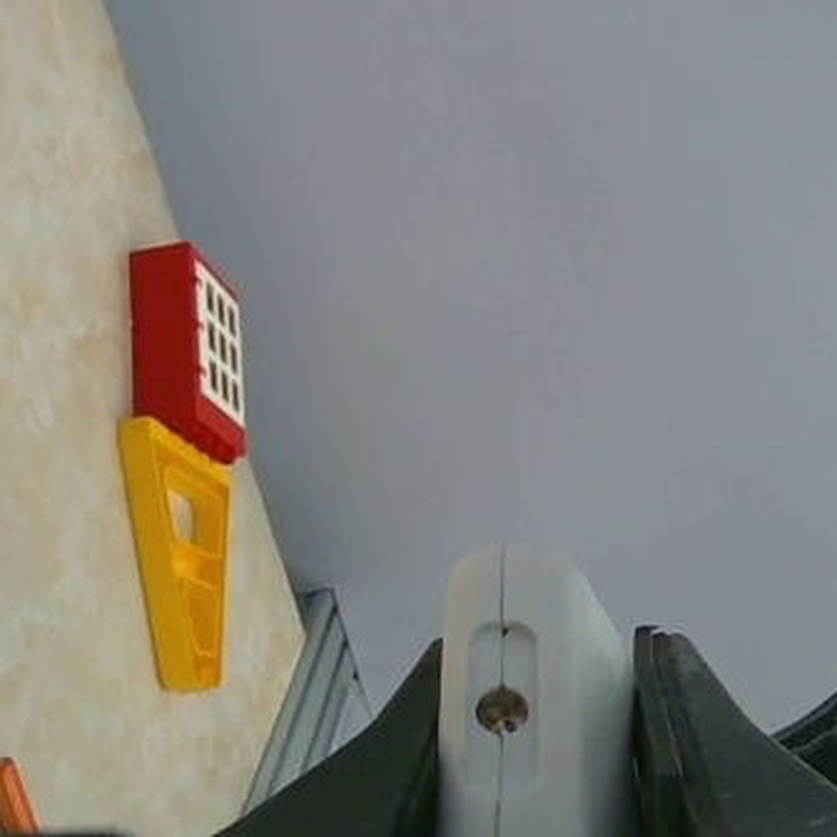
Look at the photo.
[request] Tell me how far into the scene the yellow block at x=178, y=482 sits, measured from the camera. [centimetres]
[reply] 54.1 centimetres
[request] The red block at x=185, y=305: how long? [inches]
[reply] 4.1 inches
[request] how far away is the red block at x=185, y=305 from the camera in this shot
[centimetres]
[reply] 53.8 centimetres
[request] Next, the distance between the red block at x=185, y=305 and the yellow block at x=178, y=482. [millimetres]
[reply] 89 millimetres
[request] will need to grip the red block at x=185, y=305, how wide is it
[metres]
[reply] 0.057 metres
